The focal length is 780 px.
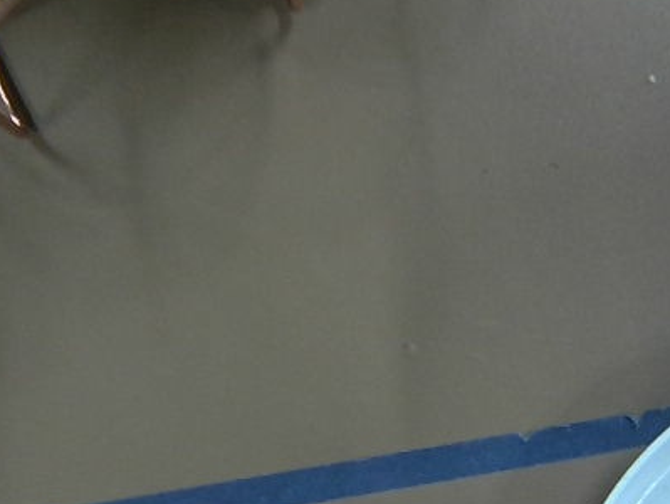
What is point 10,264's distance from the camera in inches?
8.89

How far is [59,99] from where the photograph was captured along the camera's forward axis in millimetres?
234

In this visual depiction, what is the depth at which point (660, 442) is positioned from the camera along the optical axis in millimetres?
199

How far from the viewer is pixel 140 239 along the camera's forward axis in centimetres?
22.7

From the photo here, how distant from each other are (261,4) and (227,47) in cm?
1.7

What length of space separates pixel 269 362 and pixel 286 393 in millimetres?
10

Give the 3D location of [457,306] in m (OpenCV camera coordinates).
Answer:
(0.035, 0.016, 0.223)

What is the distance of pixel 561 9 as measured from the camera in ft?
0.784

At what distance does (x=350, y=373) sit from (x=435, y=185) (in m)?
0.060

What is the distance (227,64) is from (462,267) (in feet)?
0.304

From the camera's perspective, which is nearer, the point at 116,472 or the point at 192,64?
the point at 116,472

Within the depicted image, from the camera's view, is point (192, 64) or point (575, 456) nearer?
point (575, 456)

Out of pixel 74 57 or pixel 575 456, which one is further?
pixel 74 57

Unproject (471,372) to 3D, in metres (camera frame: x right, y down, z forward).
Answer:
(0.039, 0.034, 0.220)

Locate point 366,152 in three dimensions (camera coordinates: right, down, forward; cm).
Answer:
(1.0, -3.0, 23.1)

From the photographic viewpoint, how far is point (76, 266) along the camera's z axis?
0.740 ft

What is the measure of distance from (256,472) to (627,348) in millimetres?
111

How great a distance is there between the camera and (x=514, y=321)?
0.222 metres

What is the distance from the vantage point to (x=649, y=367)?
22.0 centimetres

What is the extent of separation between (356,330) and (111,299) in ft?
0.227

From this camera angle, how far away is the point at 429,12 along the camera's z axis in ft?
0.784
